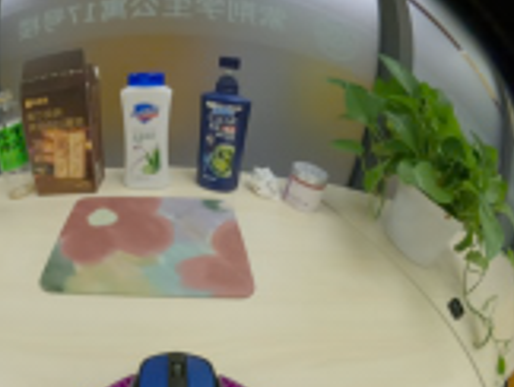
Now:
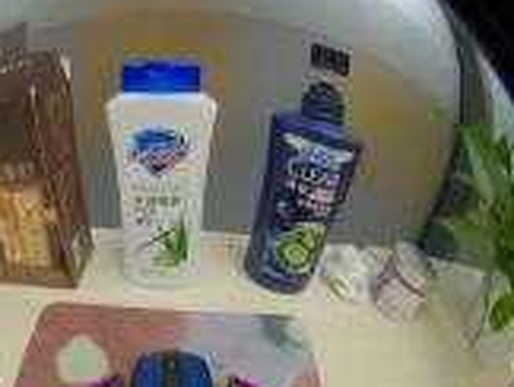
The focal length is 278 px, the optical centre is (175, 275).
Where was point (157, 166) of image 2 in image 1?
[144, 120]
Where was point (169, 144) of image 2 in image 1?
[150, 110]
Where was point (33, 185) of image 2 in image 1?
[81, 129]
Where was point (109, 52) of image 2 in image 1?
[113, 60]
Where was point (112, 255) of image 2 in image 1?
[116, 177]
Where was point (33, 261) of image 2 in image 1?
[72, 175]
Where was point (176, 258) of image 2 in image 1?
[154, 169]
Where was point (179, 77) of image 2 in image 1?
[154, 79]
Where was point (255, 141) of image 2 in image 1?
hidden
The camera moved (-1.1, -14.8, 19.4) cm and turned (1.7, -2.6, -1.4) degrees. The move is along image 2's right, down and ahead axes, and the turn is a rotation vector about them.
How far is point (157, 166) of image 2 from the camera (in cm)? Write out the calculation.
Same point in image 1: (144, 120)
Lens distortion: too large to triangulate
Depth by eye ≈ 19.0 cm
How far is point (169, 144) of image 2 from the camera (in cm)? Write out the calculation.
Same point in image 1: (150, 110)
Lens distortion: too large to triangulate
Depth by eye ≈ 17.8 cm
